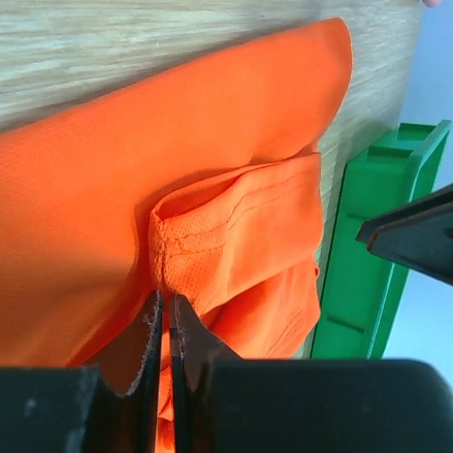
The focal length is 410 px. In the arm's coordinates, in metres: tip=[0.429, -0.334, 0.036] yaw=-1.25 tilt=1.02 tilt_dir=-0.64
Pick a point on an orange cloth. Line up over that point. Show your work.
Orange cloth: pixel (18, 252)
Spot straight below the gripper: (143, 291)
Error right in the picture ≈ -0.048 m
Error up in the picture ≈ 0.030 m
Picture right, in the arm's axes = (cos(yaw), sin(yaw)) = (cos(-1.25), sin(-1.25)) = (0.315, -0.949)
Picture up, in the arm's axes = (-sin(yaw), cos(yaw)) = (0.949, 0.315)
Move = error right × picture right + error up × picture up = -0.048 × (0.315, -0.949) + 0.030 × (0.949, 0.315) = (0.013, 0.055) m
Target = tip + move = (0.429, -0.334) + (0.013, 0.055) = (0.442, -0.279) m
Distance to move = √(0.013² + 0.055²) = 0.057 m
Lined up before moving (within 0.02 m)? 0.057 ≥ 0.02, so no
